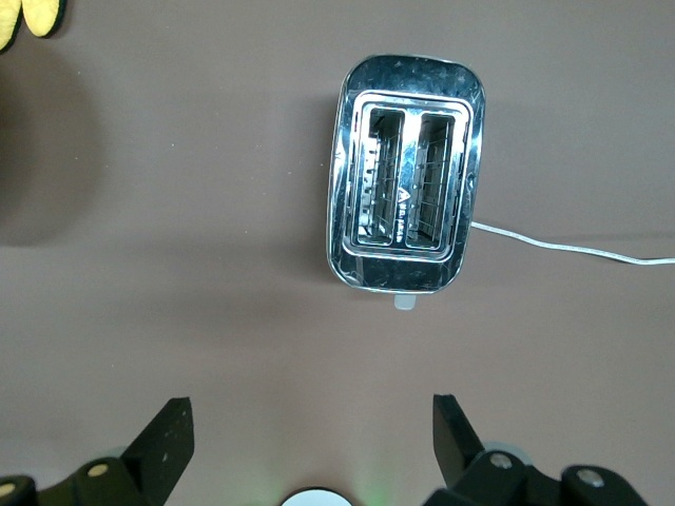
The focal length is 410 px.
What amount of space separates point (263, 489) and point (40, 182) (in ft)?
1.98

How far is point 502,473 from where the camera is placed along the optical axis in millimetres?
99

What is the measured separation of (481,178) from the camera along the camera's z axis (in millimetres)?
604

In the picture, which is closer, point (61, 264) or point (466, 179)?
point (466, 179)

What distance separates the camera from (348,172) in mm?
426

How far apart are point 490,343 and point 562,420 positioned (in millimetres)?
193

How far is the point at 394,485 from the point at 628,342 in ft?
1.49

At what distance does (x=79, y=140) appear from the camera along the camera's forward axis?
57.8cm

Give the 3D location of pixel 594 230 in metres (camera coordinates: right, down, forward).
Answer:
(0.391, -0.037, 0.622)

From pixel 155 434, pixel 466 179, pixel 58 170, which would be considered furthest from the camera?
pixel 58 170

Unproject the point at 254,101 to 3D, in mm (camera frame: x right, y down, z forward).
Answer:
(-121, -217, 577)

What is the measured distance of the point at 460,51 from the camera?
57.1cm

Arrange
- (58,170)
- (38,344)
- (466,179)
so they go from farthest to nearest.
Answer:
1. (38,344)
2. (58,170)
3. (466,179)

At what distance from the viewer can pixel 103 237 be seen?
0.61 meters

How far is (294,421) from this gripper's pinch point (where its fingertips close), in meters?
0.56

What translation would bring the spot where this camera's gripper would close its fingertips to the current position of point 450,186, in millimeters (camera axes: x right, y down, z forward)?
(128, -133, 269)

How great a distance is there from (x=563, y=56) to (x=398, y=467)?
2.271 ft

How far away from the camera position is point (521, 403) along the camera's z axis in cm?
67.5

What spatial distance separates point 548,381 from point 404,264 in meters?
0.41

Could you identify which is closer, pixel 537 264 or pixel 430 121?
pixel 430 121

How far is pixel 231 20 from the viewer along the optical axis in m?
0.56

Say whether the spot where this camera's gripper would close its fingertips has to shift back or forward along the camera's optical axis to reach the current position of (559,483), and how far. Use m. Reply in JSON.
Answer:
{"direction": "back", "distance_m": 0.062}

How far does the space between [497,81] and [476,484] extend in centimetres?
60.2

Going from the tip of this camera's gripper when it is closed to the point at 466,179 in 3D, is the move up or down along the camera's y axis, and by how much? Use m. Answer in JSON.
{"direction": "up", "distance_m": 0.139}

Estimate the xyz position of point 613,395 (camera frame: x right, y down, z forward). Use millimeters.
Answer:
(456, 236, 675)

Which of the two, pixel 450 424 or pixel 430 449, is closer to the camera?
pixel 450 424

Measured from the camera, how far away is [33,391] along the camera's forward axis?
65.4 cm
